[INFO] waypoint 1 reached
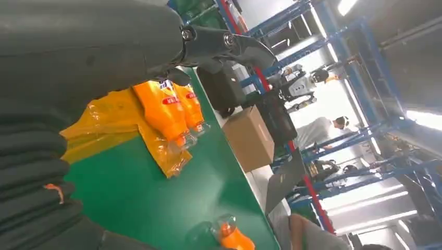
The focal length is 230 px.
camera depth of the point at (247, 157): 0.93 metres
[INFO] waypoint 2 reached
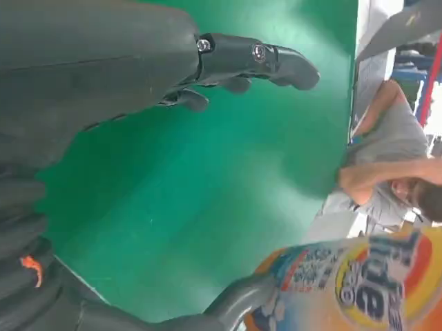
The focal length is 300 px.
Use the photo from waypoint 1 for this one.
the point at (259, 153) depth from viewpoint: 0.92 metres
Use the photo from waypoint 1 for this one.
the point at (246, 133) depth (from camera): 0.91 metres
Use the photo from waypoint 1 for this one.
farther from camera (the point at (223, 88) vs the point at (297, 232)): the point at (297, 232)
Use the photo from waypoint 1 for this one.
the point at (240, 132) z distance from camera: 0.92 metres
